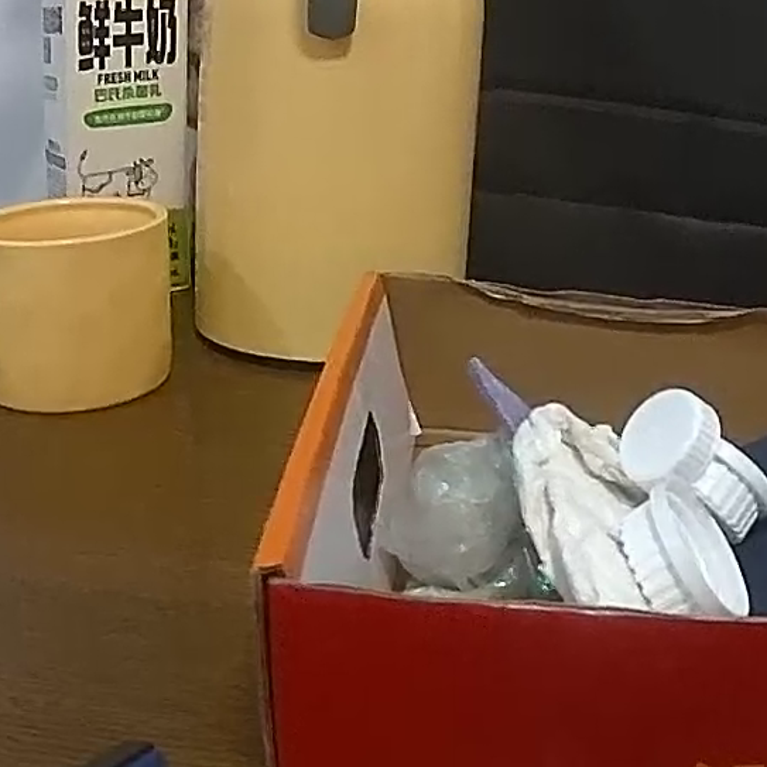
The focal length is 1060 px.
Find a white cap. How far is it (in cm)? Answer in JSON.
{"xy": [668, 442], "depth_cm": 29.0}
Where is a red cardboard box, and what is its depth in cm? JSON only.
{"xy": [417, 722], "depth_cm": 20.9}
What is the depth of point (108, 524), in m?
0.355
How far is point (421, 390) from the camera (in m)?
0.419
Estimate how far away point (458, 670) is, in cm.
20.3
